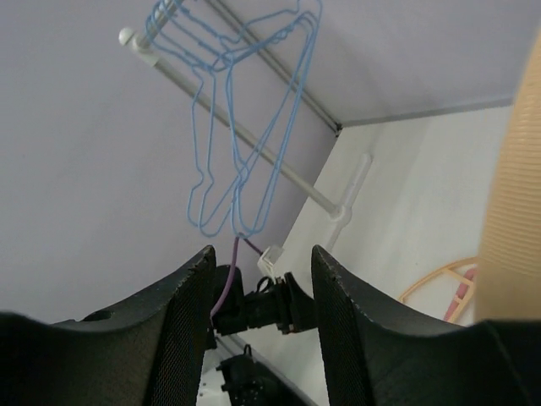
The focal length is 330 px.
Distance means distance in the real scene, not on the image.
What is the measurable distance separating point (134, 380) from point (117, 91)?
0.829m

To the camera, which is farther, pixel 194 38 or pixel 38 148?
pixel 194 38

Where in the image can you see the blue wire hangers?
(245,127)

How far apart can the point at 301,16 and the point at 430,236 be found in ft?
1.842

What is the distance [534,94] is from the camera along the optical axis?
113 millimetres

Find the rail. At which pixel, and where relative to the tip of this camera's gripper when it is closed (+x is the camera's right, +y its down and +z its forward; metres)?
(287, 173), offset (0.042, -0.090, 0.577)

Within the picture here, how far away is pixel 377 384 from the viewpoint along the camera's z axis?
62 mm

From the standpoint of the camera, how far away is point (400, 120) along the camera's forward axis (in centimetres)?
89.5

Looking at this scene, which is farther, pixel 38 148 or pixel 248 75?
pixel 248 75

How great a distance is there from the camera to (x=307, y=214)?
964 millimetres

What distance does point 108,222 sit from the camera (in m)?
0.783

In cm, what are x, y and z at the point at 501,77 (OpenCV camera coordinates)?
(47.0, -26.1, 66.4)

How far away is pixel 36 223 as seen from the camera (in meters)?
0.707

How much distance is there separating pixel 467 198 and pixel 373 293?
652mm

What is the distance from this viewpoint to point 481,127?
0.701 meters

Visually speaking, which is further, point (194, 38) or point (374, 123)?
point (374, 123)

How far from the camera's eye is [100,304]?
79.2 cm

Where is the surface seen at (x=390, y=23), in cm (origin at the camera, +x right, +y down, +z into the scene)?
(24.9, -37.8, 67.8)

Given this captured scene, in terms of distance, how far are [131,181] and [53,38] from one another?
0.334 m
